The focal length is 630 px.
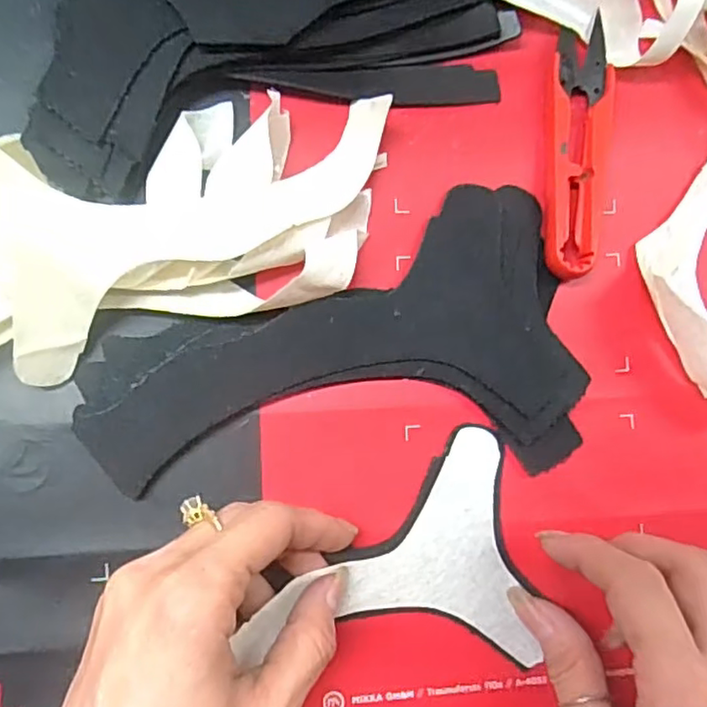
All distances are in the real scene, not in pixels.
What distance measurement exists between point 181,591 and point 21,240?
131mm

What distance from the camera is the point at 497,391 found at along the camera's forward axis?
256mm

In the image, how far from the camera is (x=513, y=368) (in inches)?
10.18

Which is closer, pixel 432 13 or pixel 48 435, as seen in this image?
pixel 48 435

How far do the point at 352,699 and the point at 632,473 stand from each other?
0.150m

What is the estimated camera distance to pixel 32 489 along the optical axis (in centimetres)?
23.7

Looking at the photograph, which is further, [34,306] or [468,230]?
[468,230]

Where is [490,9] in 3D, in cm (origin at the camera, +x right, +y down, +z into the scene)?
(5.9, -14.7, 26.8)

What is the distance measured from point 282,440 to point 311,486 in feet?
0.073

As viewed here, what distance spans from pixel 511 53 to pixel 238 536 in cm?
23.1

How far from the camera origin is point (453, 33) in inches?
10.61

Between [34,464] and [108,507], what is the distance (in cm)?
3.2

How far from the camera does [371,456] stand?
0.258 metres

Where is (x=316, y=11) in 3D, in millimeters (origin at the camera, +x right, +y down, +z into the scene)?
(-15, -136, 249)

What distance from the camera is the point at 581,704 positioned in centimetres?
22.7

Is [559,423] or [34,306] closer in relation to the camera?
[34,306]

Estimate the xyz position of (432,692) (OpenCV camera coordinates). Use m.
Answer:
(0.031, 0.136, 0.250)

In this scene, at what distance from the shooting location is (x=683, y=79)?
0.928 ft

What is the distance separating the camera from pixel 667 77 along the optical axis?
0.923 ft

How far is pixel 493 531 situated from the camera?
0.838ft

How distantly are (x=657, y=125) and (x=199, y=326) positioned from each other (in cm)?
22.1
